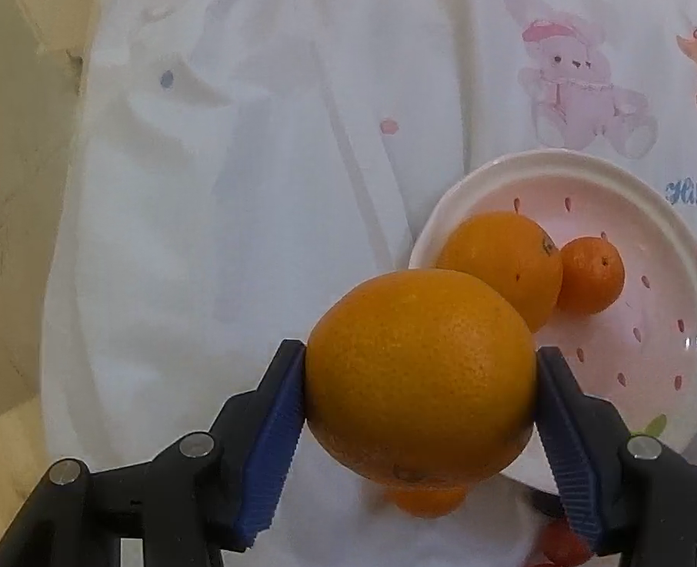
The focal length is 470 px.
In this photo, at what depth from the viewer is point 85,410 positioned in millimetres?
221

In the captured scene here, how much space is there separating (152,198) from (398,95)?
0.521ft

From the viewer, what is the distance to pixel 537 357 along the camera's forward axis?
0.352ft

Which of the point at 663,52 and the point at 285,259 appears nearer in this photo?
the point at 285,259

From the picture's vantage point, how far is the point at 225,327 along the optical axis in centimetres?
22.0

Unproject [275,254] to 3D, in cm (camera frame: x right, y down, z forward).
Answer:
(-3.7, -1.4, 23.6)

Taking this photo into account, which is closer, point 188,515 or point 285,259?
point 188,515

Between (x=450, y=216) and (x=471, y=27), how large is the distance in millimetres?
153

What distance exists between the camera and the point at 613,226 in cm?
26.6

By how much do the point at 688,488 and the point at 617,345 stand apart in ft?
0.72

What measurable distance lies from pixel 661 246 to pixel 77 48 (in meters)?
0.99

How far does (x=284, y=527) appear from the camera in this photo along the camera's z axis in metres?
0.20

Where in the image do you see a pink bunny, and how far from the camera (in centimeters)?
(571, 79), 29.5 centimeters

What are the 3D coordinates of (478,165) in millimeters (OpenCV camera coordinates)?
(77, -70, 269)

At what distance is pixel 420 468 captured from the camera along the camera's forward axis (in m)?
0.10

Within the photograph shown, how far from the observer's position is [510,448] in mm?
100

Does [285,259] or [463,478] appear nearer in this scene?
[463,478]

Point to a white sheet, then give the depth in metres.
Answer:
[340, 48], 0.278 metres

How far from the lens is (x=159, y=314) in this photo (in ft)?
0.71
